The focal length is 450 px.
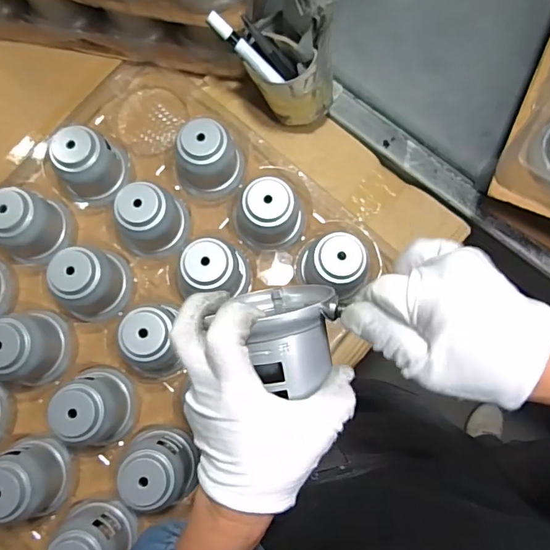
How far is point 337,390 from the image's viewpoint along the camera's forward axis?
0.283 m

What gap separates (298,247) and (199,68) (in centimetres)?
29.0

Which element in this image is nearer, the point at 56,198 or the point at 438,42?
the point at 56,198

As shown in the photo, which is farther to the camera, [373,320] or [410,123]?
[410,123]

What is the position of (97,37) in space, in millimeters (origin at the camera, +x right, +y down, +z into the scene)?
(-239, -319, 615)

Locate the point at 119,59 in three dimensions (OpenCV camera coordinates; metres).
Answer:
(-0.219, -0.303, 0.643)

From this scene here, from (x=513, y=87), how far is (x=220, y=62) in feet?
1.356

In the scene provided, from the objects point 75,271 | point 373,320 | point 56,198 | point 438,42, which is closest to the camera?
point 373,320

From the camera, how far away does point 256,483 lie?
26.5 cm

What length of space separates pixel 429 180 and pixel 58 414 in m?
0.532

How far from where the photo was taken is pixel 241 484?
262mm

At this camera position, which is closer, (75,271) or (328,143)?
(75,271)

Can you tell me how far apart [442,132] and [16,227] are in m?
0.557

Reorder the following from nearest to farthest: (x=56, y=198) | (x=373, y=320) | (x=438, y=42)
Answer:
(x=373, y=320)
(x=56, y=198)
(x=438, y=42)

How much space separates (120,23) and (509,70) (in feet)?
1.780

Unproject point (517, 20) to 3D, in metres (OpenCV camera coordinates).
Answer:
(0.345, -0.362, 0.655)

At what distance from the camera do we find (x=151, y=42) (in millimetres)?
619

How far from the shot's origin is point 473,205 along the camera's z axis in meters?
0.608

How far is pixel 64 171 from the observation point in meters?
0.541

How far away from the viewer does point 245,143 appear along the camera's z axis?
610 mm

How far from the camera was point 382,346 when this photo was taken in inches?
9.98

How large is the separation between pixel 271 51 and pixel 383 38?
0.693ft

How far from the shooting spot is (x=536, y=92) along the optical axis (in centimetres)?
54.8
